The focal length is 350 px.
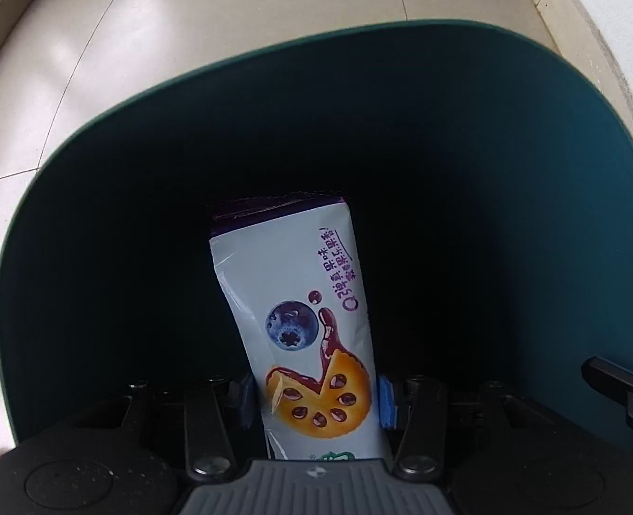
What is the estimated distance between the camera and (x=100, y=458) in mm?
52

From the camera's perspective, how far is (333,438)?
11.7 cm

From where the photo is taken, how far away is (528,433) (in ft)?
0.201

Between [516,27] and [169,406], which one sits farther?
[516,27]

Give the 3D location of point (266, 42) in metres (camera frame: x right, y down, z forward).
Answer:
(-0.071, -0.304, 0.426)

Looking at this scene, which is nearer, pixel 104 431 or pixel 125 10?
pixel 104 431

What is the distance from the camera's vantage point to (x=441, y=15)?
1.419 feet

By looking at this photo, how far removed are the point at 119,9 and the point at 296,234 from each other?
2.348ft

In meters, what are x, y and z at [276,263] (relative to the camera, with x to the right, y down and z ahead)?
(-0.013, 0.002, 0.114)

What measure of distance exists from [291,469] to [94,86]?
0.603 metres

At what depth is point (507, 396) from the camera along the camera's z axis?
0.084 metres

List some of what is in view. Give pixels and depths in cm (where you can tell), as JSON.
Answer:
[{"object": "dark teal bin", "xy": [601, 226]}, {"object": "snack wrapper", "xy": [299, 320], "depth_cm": 11.5}]

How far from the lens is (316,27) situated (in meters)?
0.429

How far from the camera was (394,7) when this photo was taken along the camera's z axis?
0.437 m

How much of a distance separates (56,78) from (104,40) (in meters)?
0.114

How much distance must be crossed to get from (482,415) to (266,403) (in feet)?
0.242

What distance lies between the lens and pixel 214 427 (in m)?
0.072

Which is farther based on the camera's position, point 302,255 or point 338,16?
point 338,16
